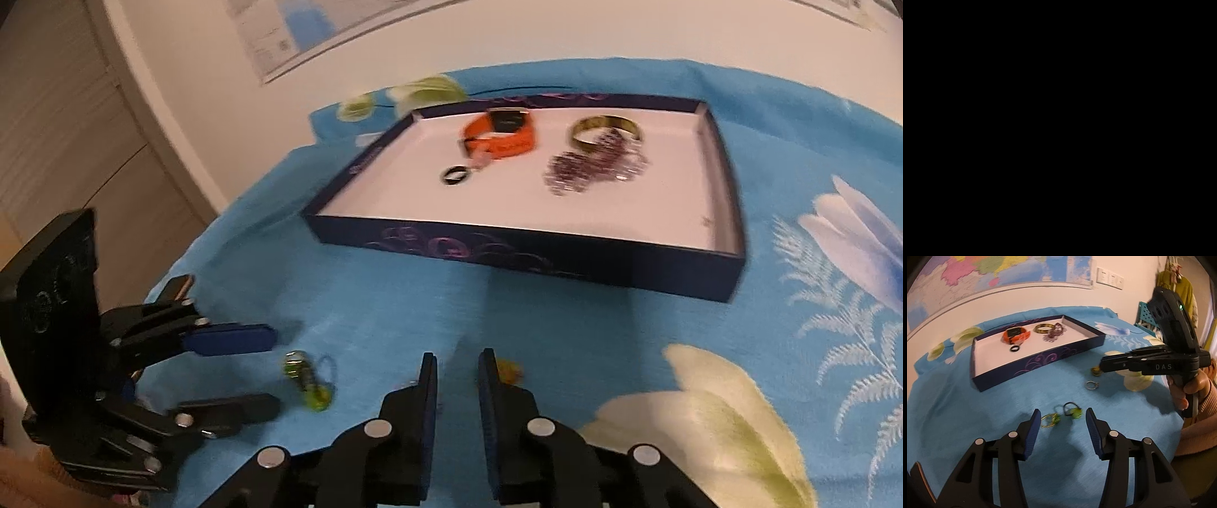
Distance of the dark blue tray near column 1042, row 360 from camera < 0.1 m?
1) Yes
2) No
2
What's the distance to the blue floral tablecloth near column 964, row 411 from the camera position?
1) 0.057 m
2) 0.196 m
3) 0.086 m
4) 0.130 m
4
From the camera, how far is point column 986, row 314?
1) 0.285 m
2) 0.516 m
1
What is the distance between the camera and point column 1029, row 290?
1) 0.066 m
2) 0.145 m
3) 0.316 m
4) 0.030 m
3
